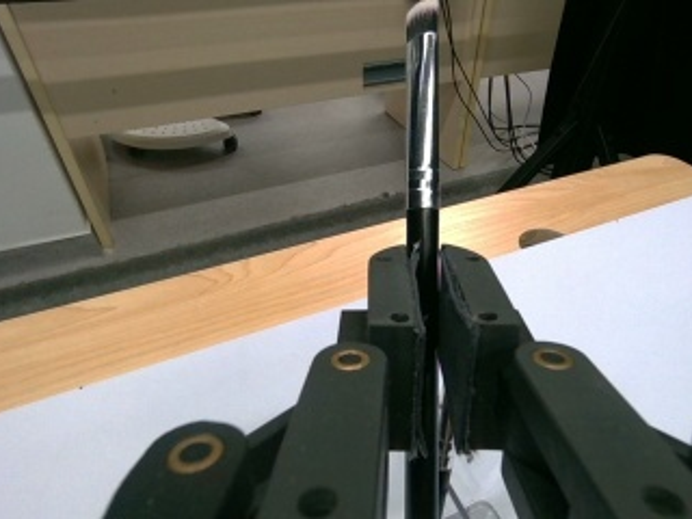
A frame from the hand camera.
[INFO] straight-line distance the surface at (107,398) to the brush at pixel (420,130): 242 mm.
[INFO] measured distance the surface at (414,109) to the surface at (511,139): 1914 mm.
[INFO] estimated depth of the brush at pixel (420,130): 88 mm.
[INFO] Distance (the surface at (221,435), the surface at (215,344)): 232 mm.
